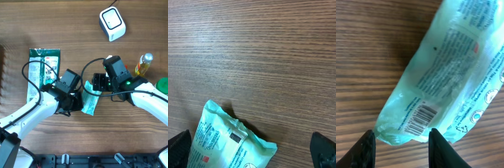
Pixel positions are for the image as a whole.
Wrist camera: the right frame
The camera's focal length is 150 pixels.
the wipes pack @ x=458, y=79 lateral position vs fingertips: Right: 3.6 centimeters
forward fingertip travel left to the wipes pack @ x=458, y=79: 1.7 centimeters
